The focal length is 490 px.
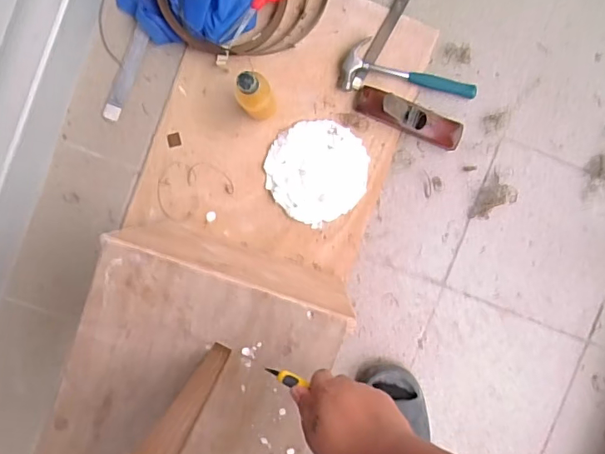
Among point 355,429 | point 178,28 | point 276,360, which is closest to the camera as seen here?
point 355,429

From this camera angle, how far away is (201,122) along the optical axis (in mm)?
884

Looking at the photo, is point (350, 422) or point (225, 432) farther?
point (225, 432)

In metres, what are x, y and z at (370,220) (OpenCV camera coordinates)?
(0.125, -0.012, 0.889)

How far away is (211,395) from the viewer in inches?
23.28

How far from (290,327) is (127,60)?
58.1cm

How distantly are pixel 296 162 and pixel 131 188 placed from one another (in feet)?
0.974

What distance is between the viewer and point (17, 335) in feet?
2.967

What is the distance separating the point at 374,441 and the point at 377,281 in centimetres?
48.2

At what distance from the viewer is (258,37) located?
85.8 centimetres

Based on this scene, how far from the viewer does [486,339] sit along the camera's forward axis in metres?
0.889

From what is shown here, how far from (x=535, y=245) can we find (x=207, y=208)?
601 mm

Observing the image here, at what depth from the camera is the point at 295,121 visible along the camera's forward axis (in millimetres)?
874

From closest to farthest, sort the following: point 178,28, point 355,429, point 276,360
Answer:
point 355,429
point 276,360
point 178,28

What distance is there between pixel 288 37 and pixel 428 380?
0.669 meters

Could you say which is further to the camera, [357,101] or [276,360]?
[357,101]

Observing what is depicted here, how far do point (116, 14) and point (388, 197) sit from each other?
56.7cm

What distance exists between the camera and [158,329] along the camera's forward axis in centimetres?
59.1

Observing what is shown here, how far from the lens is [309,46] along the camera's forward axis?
869mm

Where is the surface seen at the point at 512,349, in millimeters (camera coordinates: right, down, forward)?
(389, 227, 885)

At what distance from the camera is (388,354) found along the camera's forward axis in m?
0.898

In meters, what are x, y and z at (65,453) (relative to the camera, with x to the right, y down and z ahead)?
(-0.277, 0.266, 0.596)

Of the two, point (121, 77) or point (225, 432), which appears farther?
point (121, 77)
